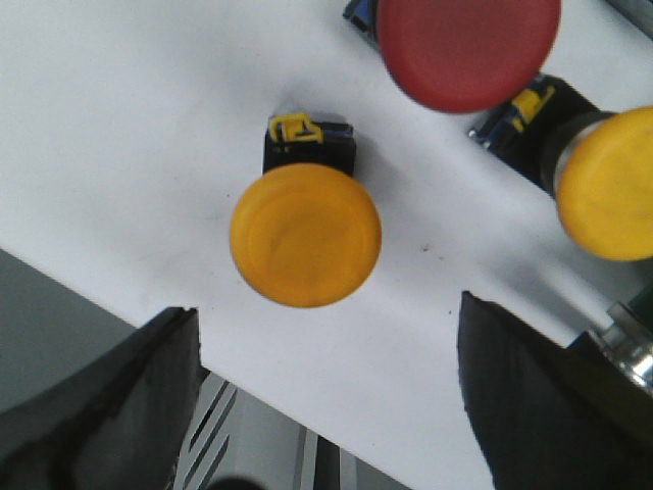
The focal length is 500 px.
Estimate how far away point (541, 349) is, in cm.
9.0
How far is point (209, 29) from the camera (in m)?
0.173
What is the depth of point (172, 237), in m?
0.202
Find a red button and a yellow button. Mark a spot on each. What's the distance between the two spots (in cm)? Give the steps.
Red button: at (461, 55), depth ~ 10.6 cm
Yellow button: at (304, 237), depth ~ 12.2 cm
Offset across the image ~ 5.2 cm
Depth offset = 12.2 - 10.6 = 1.6 cm
Total distance = sqrt(offset across the image**2 + depth offset**2) = sqrt(5.2**2 + 1.6**2) = 5.4 cm
